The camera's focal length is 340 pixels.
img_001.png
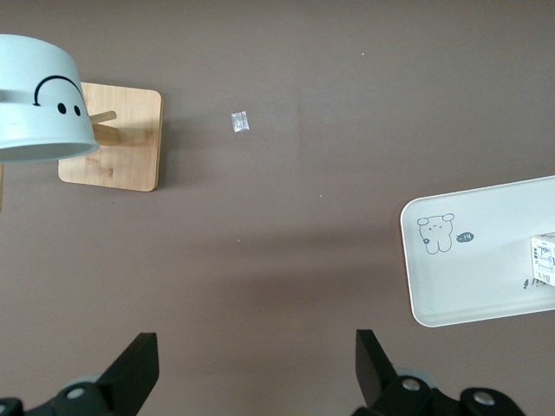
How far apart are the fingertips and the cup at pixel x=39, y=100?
255 mm
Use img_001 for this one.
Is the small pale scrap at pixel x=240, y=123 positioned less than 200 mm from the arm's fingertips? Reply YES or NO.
NO
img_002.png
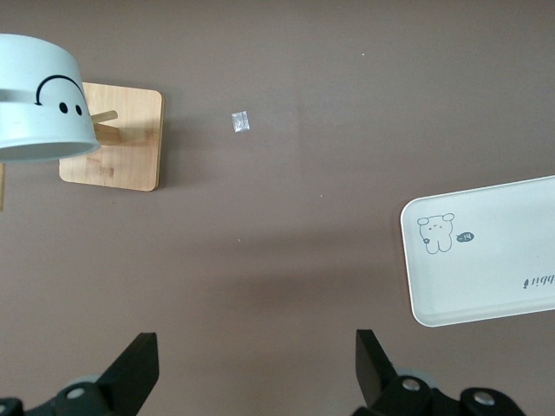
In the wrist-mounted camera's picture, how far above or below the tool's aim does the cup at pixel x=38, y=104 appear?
138 mm up
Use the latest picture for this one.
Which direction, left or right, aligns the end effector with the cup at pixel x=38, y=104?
left
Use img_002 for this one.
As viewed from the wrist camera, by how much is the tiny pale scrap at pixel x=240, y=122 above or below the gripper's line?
170 mm up
